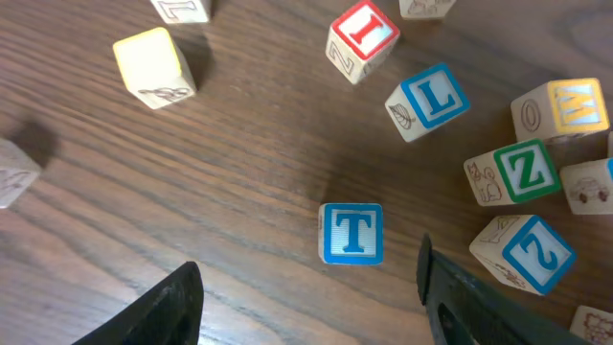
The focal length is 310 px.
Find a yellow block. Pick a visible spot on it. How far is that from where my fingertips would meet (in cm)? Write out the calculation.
Where the fingertips would meet: at (302, 285), depth ≈ 9.5 cm
Yellow block: at (576, 94), depth ≈ 16.9 cm
Forward = object depth − fingertip depth = 16.9 − 9.5 = 7.4 cm
Right of the fingertips ≈ 15.0 cm
Down from the fingertips ≈ -7.7 cm
Distance = √(forward² + right² + down²) = √(7.4² + 15.0² + (-7.7)²) = 18.4 cm
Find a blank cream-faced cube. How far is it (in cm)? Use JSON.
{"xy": [154, 68], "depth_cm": 16.6}
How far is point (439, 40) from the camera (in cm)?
20.6
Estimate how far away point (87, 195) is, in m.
0.184
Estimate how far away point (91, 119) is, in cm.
19.1
